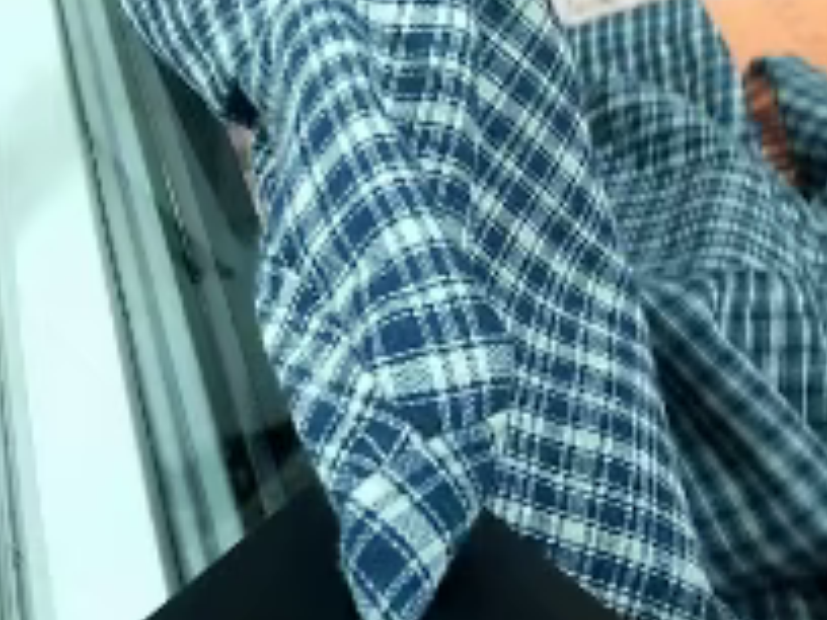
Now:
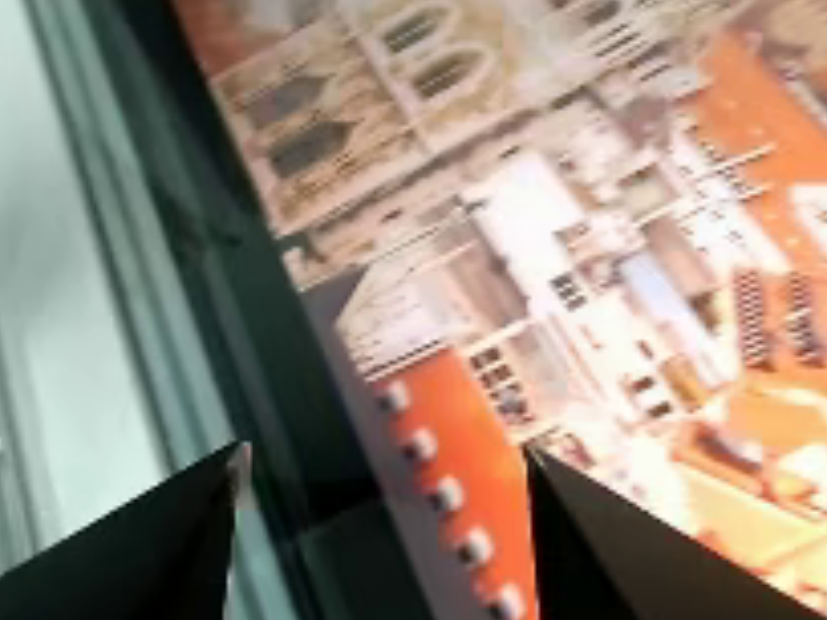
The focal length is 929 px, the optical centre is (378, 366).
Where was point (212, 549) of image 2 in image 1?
on the gripper
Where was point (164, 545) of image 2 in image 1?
on the gripper
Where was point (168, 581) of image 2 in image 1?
on the gripper
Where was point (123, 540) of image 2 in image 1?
on the gripper
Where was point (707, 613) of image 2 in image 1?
on the gripper
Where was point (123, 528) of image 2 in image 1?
on the gripper
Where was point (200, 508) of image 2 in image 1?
on the gripper
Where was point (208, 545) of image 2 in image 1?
on the gripper
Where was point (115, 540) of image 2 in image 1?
on the gripper
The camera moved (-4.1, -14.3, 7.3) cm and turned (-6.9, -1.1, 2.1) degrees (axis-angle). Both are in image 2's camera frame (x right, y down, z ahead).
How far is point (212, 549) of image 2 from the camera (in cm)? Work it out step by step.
In image 1: it moves with the camera, so can't triangulate
Depth by eye ≈ 12.7 cm
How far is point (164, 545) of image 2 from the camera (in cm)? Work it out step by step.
In image 1: it moves with the camera, so can't triangulate
Depth by eye ≈ 10.8 cm
